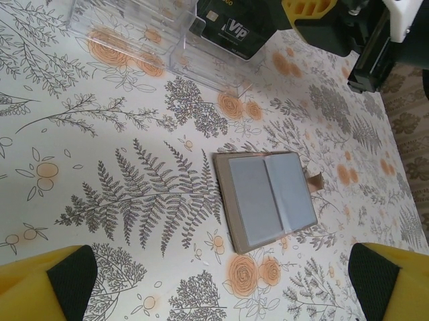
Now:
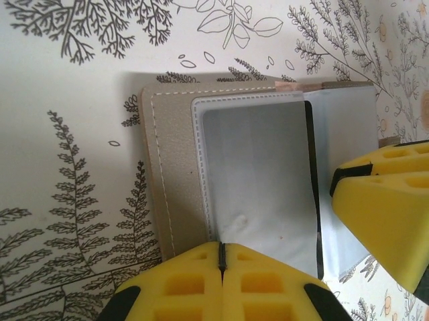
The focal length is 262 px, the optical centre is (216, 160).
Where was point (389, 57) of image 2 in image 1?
[312, 146]
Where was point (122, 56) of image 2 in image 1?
[216, 137]
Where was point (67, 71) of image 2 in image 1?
[205, 139]
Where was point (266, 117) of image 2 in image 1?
[257, 159]
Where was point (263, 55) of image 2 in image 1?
[255, 140]
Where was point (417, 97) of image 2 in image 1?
[334, 166]
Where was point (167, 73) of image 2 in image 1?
[227, 143]
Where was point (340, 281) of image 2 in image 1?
[298, 241]
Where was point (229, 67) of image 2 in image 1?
[244, 143]
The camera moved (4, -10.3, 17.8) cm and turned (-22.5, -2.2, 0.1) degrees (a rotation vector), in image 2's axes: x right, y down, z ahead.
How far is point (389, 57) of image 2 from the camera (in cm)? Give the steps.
Same point in image 1: (312, 146)
Lens distortion: small
Corrected for the turn = (312, 146) rotated by (22.5, 2.2, -0.1) degrees = (335, 33)
Shift in x = 335 - 389 = -54 px
Pixels from centre = 335 - 216 = 119 px
Depth = (focal length × move right - pixels from centre × move ahead) / shift = (262 × 4 - 119 × 17.8) / (-54) = (1048 - 2118.2) / (-54) = -1070.2 / (-54) = 19.8 cm
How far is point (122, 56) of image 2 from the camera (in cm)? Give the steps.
Same point in image 1: (216, 137)
Lens distortion: small
Corrected for the turn = (216, 137) rotated by (22.5, 2.2, -0.1) degrees = (227, 23)
Shift in x = 227 - 122 = 105 px
Pixels from centre = 227 - 216 = 11 px
Depth = (focal length × move right - pixels from centre × move ahead) / shift = (262 × 4 - 11 × 17.8) / 105 = (1048 - 195.8) / 105 = 852.2 / 105 = 8.1 cm
